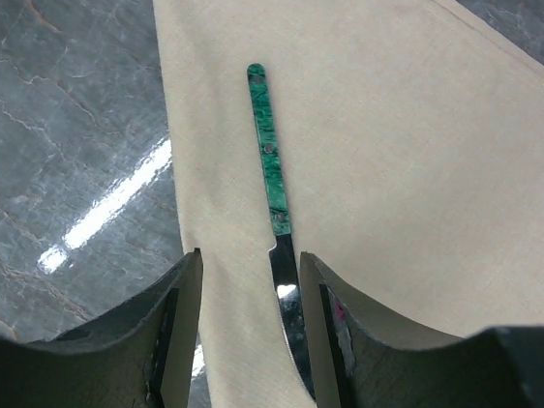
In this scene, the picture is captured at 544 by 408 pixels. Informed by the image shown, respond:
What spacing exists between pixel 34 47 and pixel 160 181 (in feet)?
0.42

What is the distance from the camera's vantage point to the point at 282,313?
257mm

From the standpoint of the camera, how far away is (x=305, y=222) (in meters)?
0.26

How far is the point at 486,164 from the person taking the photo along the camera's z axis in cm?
26.8

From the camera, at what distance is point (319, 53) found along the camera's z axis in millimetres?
262

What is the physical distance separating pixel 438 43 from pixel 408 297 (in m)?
0.18

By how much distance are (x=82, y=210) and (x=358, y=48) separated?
220 millimetres

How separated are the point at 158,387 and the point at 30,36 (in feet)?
0.90

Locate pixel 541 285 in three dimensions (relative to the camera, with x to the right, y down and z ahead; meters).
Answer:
(0.188, 0.057, 0.269)

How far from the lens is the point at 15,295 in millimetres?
252

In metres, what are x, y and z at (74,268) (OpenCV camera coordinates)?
(-0.137, 0.044, 0.254)

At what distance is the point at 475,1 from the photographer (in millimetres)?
269

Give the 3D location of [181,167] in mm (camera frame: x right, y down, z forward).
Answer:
(-62, -25, 256)

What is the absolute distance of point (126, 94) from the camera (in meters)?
0.26

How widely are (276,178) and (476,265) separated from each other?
0.15m

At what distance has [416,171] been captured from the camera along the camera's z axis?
0.27m

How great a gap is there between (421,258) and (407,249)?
0.01 m

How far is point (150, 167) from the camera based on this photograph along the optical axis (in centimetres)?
25.7
